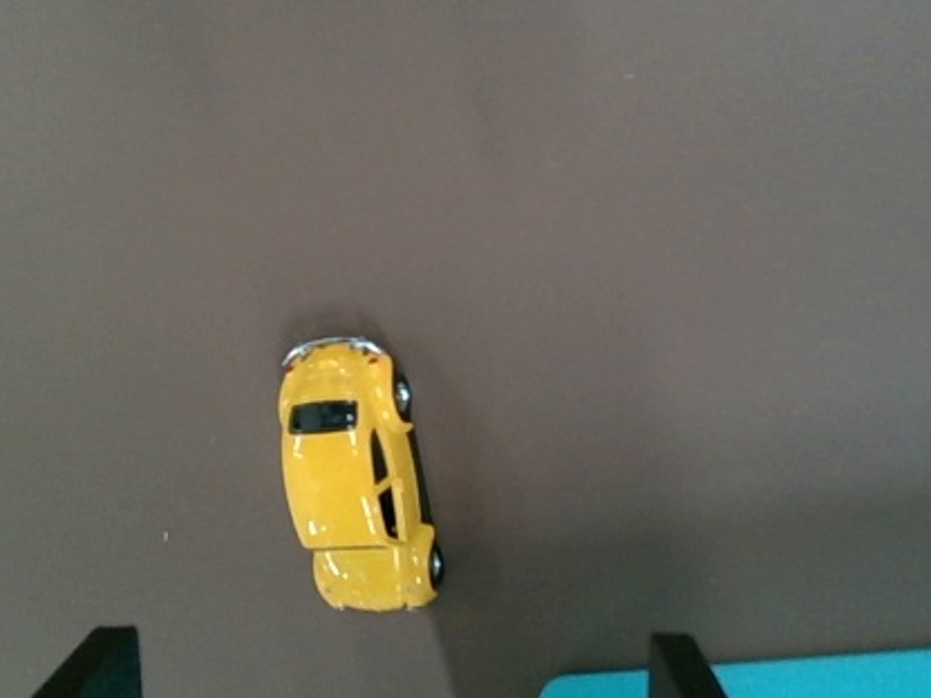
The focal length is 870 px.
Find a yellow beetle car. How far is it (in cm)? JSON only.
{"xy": [356, 495], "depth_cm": 30.0}
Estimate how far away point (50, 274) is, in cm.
34.9
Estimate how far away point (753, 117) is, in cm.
27.1
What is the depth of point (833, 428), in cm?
28.8
